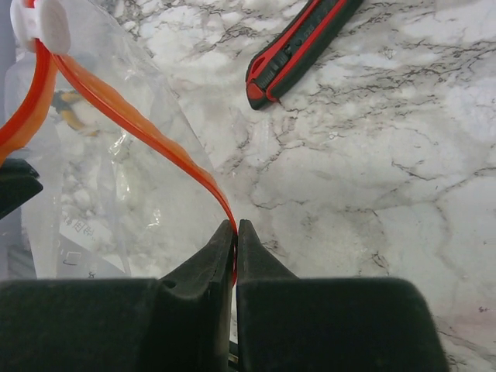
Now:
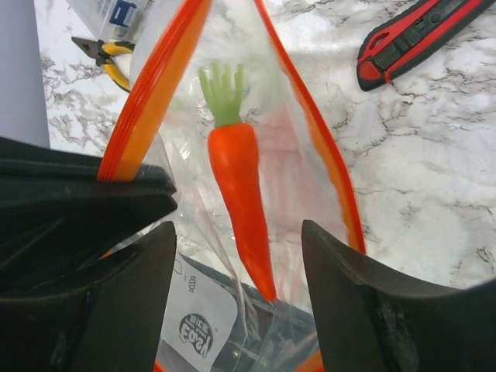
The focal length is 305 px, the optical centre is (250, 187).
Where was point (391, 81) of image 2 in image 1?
[278, 100]
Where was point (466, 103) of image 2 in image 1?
[338, 112]
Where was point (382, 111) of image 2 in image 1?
[274, 127]
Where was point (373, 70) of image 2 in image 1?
[256, 90]
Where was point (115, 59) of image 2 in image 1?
[72, 106]
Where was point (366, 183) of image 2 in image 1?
[270, 197]
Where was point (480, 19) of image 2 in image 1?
[336, 41]
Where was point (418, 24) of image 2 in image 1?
[287, 48]
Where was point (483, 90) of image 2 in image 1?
[349, 99]
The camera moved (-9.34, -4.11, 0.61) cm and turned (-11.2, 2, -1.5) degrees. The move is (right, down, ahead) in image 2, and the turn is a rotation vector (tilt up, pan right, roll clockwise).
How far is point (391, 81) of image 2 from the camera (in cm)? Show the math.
Match in image 1: (278, 100)
Lens distortion: small
With the camera's turn undone = (278, 100) rotated by (11.2, -2, 1.5) degrees = (272, 32)
Shift in x = 272 - 391 = -119 px
Pixels from centre = 272 - 250 = 22 px
Depth = (focal length · move right - pixels from centre · move ahead) / shift = (305 · (-9.34) - 22 · 0.61) / (-119) = (-2848.7 - 13.42) / (-119) = -2862.12 / (-119) = 24.1 cm
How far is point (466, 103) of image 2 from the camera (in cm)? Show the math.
Match in image 1: (338, 112)
Lens distortion: small
With the camera's turn undone = (338, 112) rotated by (11.2, -2, 1.5) degrees = (335, 48)
Shift in x = 335 - 466 = -131 px
Pixels from centre = 335 - 250 = 85 px
Depth = (focal length · move right - pixels from centre · move ahead) / shift = (305 · (-9.34) - 85 · 0.61) / (-131) = (-2848.7 - 51.85) / (-131) = -2900.55 / (-131) = 22.1 cm
